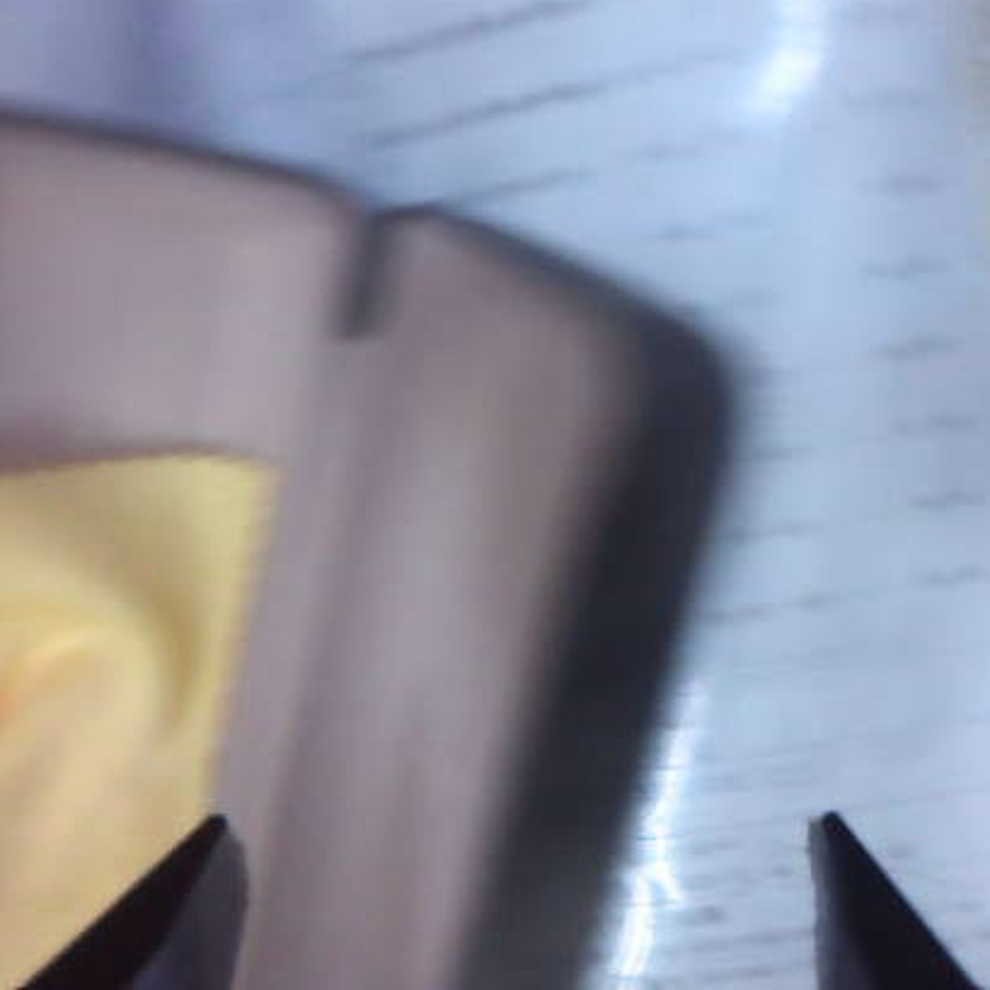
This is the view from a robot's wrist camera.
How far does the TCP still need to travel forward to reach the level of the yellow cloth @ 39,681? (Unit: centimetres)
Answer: 4.9
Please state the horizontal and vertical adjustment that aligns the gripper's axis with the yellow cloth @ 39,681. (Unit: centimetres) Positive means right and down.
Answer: -7.6, 3.3
